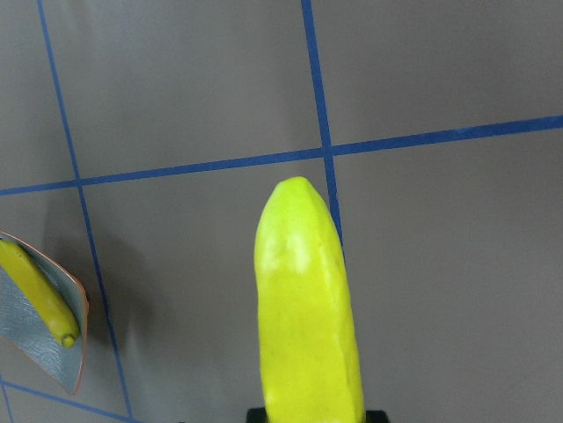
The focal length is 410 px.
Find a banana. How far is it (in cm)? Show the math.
Pixel: (310, 360)
Edges: (257, 307), (349, 297)
Apparent size = sqrt((349 - 257)**2 + (307 - 297)**2) = 93 px
True size ~ 3.3 cm
Distance from the camera = focal length * true size / apparent size = 410 * 3.3 / 93 = 14.5 cm
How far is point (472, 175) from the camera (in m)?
0.356
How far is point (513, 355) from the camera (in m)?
0.370
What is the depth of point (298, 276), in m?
0.140
